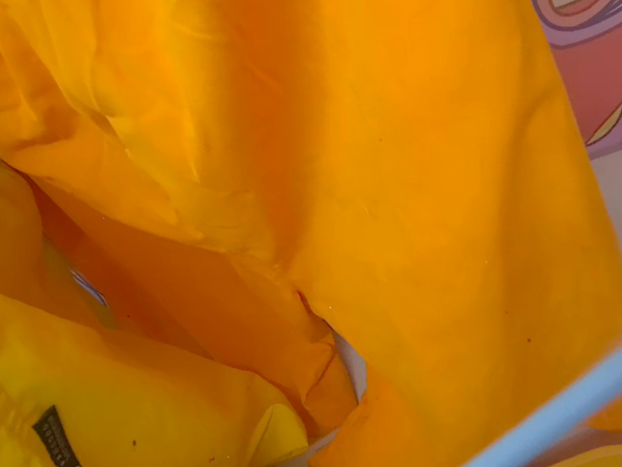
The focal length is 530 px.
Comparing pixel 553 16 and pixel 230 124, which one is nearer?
pixel 230 124

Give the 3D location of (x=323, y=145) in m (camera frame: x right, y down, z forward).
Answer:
(0.007, -0.038, 0.250)

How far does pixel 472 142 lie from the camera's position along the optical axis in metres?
0.180

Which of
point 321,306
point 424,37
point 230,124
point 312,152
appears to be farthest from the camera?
point 321,306

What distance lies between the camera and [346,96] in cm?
21.3

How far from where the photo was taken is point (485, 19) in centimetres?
15.8

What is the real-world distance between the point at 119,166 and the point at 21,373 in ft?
0.384

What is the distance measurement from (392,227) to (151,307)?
1.185ft

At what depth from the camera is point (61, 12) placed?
22.1cm

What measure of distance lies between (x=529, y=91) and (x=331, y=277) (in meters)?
0.184

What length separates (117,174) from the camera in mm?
321

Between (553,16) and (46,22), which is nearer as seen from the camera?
(46,22)

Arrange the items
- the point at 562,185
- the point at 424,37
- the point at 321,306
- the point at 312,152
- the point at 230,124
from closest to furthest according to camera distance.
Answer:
the point at 424,37
the point at 562,185
the point at 230,124
the point at 312,152
the point at 321,306

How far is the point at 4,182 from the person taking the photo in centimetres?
41.0

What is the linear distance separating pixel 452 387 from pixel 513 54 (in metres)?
0.160

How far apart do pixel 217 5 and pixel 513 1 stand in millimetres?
95

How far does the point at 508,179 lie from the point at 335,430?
13.85 inches

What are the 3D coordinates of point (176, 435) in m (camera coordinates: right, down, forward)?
(-0.080, 0.116, 0.332)

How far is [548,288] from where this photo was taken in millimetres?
233

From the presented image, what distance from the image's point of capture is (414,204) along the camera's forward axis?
0.675 feet

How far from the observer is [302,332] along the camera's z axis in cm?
48.6

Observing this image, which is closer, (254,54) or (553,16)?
(254,54)

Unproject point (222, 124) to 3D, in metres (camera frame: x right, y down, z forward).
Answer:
(-0.034, -0.040, 0.220)
